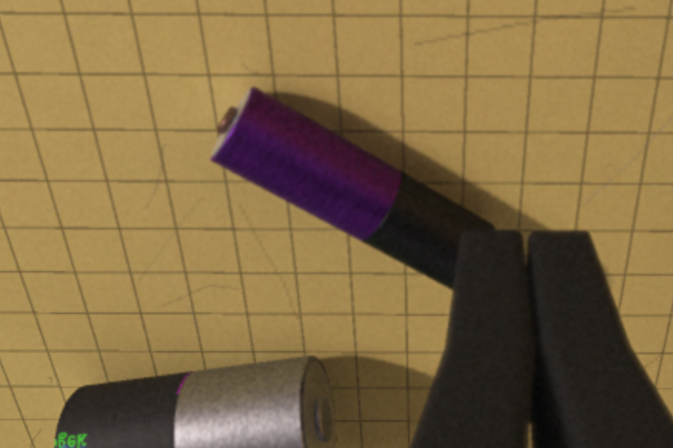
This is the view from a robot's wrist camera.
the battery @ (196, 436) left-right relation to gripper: left
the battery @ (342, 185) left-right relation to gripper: left
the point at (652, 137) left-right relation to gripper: right
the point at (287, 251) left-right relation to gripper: left
